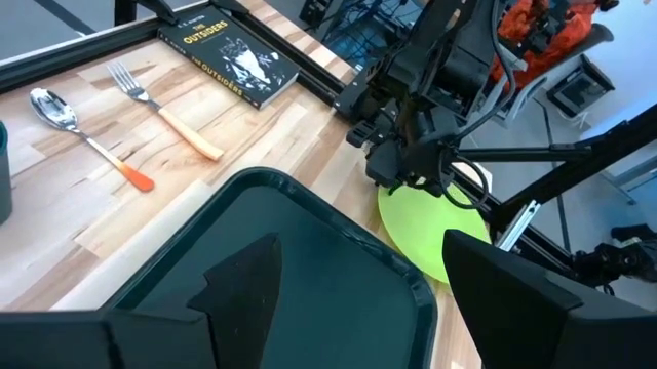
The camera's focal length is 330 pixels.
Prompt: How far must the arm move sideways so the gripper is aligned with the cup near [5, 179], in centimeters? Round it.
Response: 29 centimeters left.

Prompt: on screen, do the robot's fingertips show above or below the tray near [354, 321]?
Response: Above.

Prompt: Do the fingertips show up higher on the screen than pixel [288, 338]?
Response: Yes.

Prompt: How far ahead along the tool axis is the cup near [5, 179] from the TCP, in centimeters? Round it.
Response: 17 centimeters.

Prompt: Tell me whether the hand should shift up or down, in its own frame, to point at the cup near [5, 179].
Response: Down.

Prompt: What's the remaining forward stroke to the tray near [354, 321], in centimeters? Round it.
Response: 25 centimeters.

